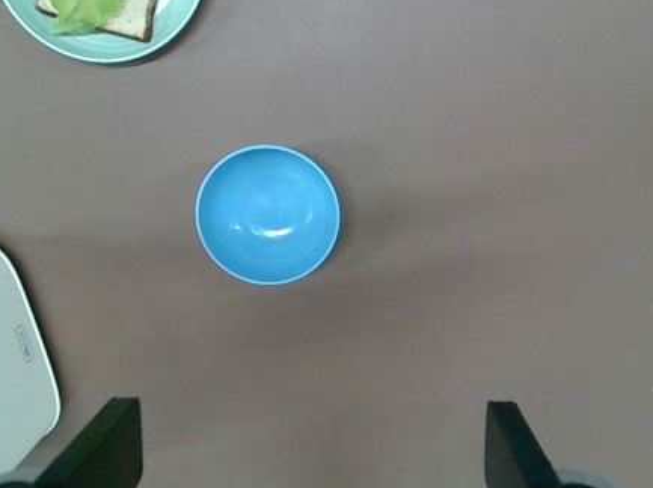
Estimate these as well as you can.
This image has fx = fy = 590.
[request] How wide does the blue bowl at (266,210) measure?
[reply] 135 mm.
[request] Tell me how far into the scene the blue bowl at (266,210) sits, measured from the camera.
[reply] 593 mm.
